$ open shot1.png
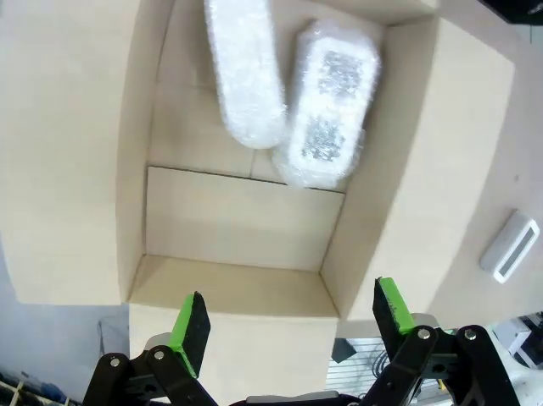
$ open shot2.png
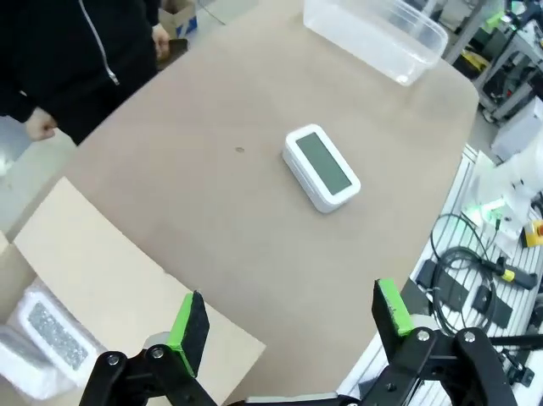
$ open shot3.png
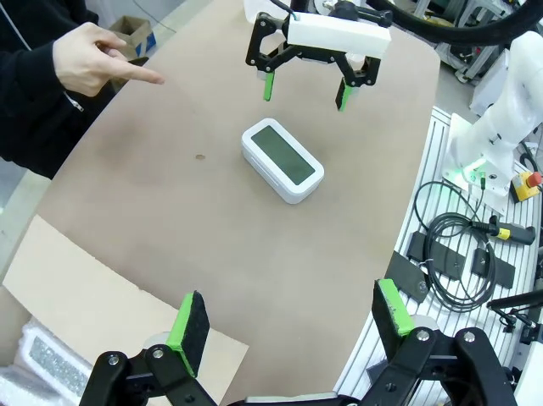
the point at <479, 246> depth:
58cm.
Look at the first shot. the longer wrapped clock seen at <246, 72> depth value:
24cm.
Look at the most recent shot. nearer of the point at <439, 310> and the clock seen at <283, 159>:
The clock seen at <283, 159>.
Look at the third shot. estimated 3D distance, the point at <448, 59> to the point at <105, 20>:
198cm.
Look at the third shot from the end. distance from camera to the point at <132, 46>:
20cm.
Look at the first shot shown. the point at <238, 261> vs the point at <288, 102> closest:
The point at <288, 102>.
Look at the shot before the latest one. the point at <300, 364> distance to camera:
37cm.
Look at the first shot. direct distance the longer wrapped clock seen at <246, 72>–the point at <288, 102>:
7cm.
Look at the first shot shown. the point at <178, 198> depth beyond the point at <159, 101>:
5cm.
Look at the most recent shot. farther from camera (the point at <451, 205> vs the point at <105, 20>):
The point at <105, 20>.
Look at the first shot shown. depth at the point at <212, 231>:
39cm.
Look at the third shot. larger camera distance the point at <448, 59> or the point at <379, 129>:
The point at <448, 59>.
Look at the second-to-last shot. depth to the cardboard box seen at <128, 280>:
30cm.
